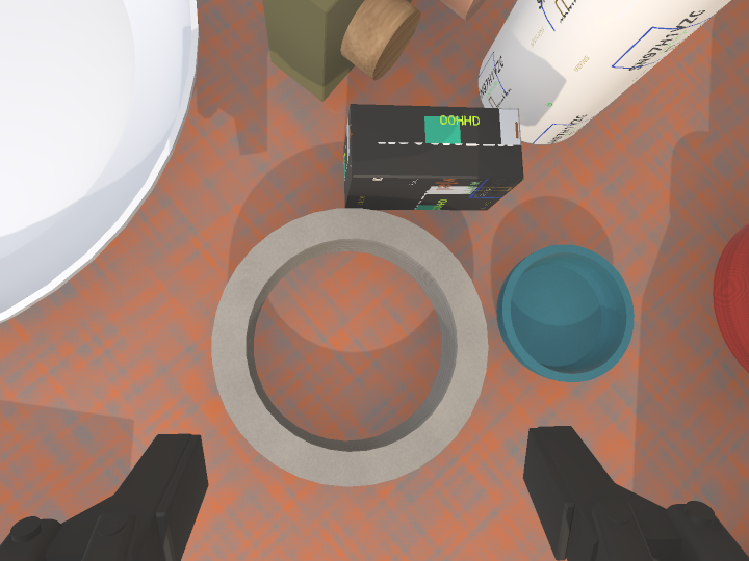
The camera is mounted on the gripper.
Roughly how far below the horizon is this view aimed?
79°

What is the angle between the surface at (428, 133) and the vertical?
90°

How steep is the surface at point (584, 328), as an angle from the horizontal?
0°

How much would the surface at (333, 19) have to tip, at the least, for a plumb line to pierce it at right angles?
90°

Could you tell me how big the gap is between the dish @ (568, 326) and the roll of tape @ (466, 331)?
0.009 metres

